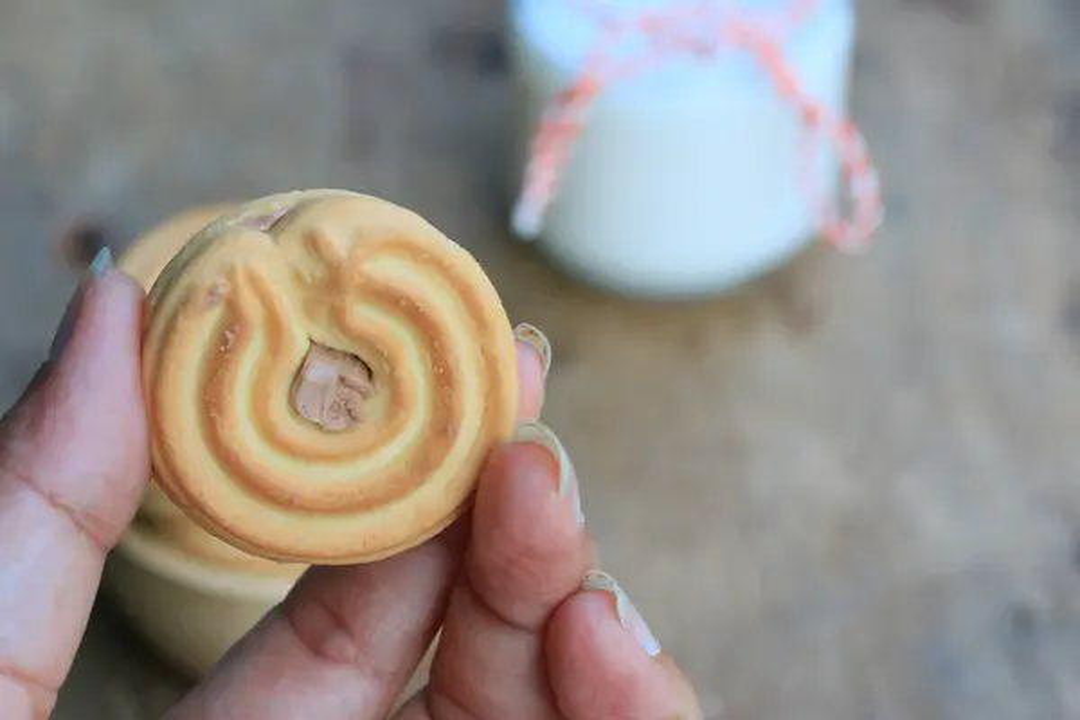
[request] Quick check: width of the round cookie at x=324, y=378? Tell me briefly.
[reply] Close to 4.9 cm.
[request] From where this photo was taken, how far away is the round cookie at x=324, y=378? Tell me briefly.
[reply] Around 30.0 cm.
